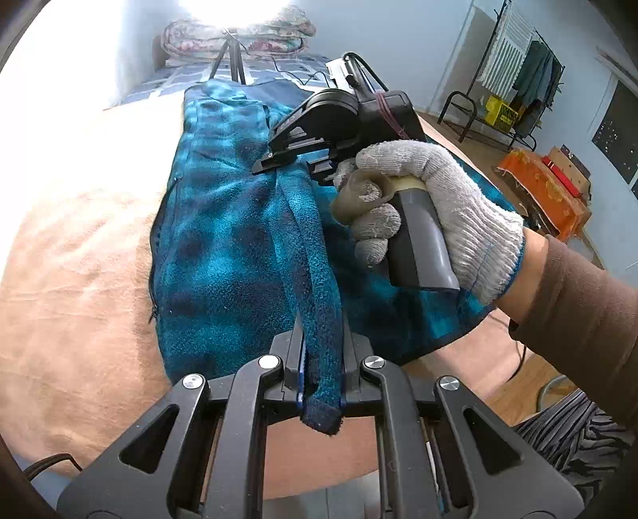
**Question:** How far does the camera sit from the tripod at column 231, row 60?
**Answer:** ~491 mm

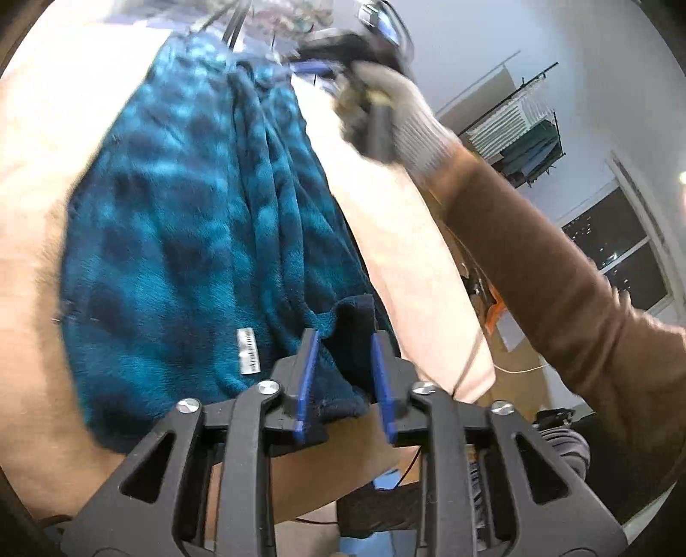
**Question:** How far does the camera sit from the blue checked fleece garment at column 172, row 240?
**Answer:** ~157 mm

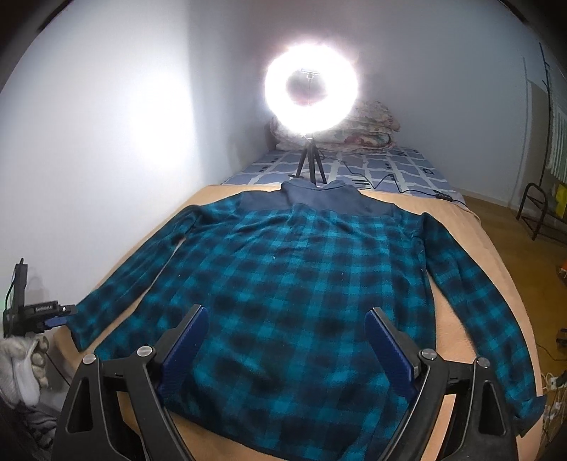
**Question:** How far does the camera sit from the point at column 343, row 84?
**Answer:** ~537 mm

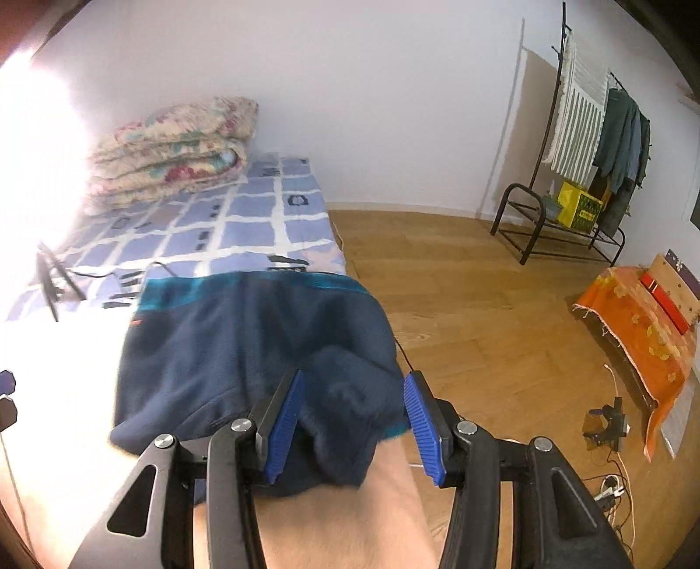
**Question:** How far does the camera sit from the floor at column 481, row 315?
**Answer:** ~944 mm

